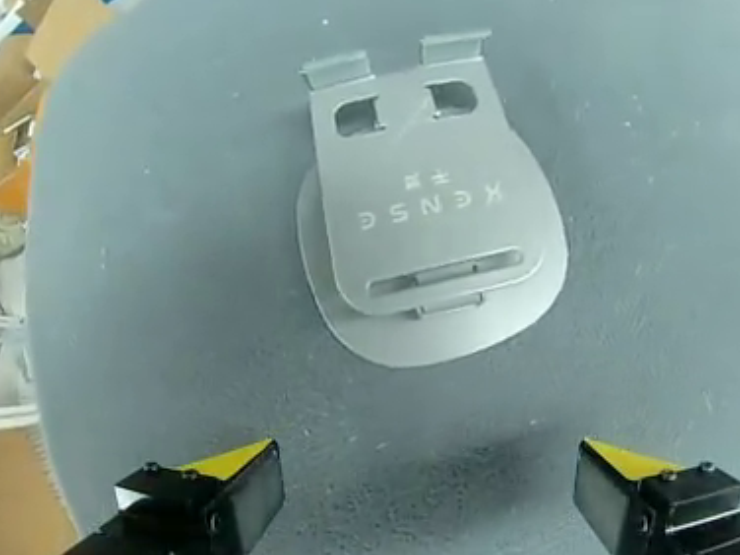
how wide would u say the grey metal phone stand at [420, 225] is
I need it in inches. About 3.4in.
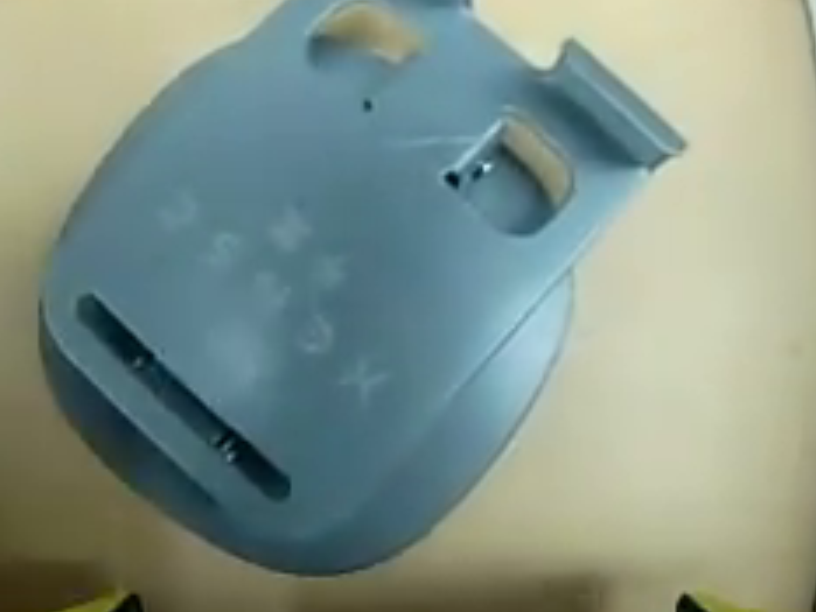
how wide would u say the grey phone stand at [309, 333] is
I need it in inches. About 3.0in.
